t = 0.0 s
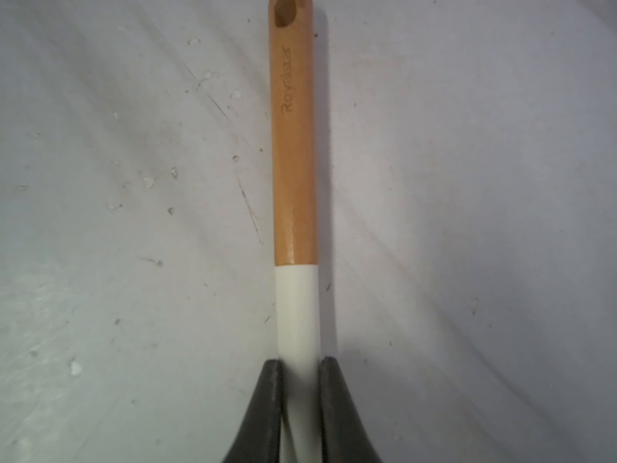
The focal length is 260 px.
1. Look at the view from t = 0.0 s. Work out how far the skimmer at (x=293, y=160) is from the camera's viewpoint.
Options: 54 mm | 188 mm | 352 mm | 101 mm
101 mm
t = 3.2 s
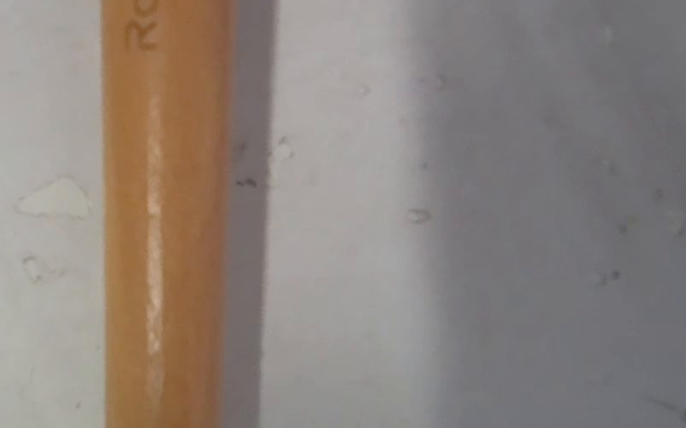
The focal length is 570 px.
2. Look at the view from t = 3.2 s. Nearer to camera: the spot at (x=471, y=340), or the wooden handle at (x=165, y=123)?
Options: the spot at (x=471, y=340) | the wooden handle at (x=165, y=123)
the wooden handle at (x=165, y=123)
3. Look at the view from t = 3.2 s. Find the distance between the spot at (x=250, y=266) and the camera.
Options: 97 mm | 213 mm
97 mm
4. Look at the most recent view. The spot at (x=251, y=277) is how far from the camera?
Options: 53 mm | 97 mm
97 mm
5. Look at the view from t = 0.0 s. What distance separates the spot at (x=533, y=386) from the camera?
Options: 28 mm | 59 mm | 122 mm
122 mm
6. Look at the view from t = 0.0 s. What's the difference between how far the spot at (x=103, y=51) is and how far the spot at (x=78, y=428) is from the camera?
25 mm
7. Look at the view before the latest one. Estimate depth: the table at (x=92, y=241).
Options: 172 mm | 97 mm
97 mm
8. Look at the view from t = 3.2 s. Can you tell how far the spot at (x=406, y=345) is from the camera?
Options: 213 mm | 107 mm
107 mm
